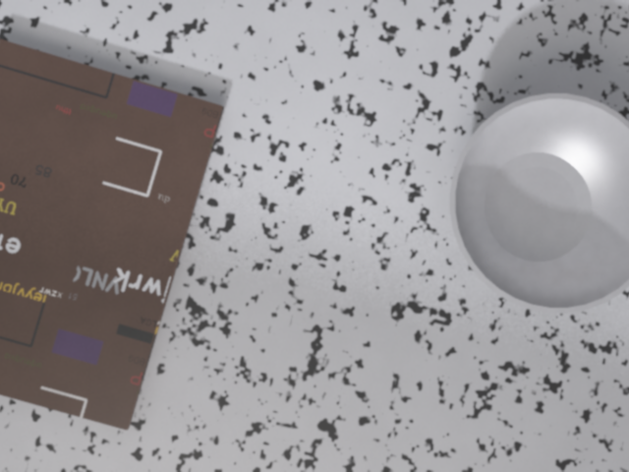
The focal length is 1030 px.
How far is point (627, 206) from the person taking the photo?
583 millimetres

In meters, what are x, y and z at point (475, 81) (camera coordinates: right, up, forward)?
(0.093, 0.090, 0.599)

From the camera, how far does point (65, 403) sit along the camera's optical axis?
0.566m

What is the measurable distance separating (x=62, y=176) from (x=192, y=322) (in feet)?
0.356

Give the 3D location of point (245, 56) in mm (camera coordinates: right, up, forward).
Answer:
(-40, 103, 590)

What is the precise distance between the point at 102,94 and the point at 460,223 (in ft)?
0.691

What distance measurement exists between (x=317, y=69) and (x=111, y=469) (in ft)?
0.836

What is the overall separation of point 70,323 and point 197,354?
0.072 meters

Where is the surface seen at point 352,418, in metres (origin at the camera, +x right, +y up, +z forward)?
(0.022, -0.104, 0.588)

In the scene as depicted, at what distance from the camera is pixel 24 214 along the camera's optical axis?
1.862 ft

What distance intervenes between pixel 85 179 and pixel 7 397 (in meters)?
0.130

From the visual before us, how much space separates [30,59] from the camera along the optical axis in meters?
0.570

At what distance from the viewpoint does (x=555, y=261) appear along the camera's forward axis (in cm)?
59.4

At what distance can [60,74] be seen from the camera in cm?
57.1

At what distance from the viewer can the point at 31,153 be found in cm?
56.9

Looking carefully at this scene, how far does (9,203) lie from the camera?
0.567 meters

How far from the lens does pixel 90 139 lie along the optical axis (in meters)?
0.571

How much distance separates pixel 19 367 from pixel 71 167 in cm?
11.3
